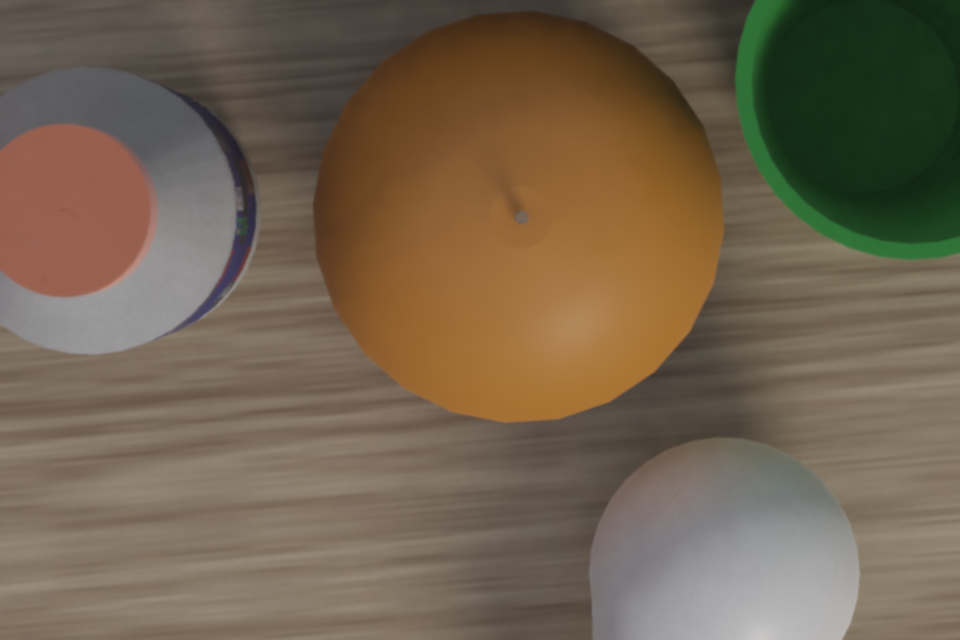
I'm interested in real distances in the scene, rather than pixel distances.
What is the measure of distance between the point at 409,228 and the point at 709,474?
0.08m

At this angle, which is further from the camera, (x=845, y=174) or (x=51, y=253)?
(x=845, y=174)

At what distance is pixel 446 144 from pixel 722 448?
0.288 feet

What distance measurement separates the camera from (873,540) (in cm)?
65.6

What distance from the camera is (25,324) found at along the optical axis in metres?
0.57

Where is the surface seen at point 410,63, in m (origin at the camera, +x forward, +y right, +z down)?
(0.598, -0.013, -0.049)

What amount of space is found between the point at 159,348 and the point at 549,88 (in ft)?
0.38

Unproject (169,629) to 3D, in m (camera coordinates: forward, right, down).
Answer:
(0.656, -0.065, 0.065)

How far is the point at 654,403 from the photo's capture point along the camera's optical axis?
65.5 cm

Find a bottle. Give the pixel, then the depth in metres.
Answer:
(117, 210), 0.539 metres

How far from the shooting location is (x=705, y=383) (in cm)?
65.4

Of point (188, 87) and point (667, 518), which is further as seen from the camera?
point (188, 87)

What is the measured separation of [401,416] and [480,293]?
79mm

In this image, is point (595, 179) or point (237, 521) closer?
point (595, 179)

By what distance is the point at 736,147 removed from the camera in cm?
65.3

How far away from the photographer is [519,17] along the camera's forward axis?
60.4 centimetres

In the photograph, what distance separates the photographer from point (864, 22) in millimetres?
648

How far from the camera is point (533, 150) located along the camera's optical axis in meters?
0.58
